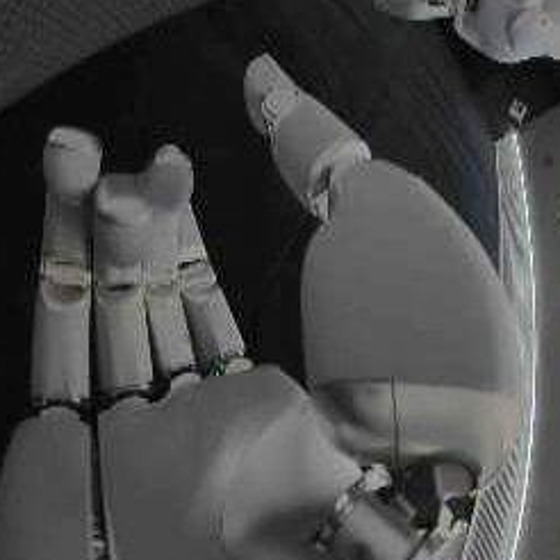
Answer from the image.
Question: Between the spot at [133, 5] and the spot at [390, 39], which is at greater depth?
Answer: the spot at [390, 39]

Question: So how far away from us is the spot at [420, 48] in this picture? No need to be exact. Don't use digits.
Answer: one thousand eight hundred eighty-eight millimetres

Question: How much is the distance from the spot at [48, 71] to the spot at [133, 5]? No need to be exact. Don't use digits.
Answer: ninety-four millimetres

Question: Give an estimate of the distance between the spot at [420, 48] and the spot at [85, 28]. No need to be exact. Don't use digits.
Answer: two thousand four hundred twenty-one millimetres

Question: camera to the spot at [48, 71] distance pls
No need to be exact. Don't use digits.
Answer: one hundred eighty-five millimetres

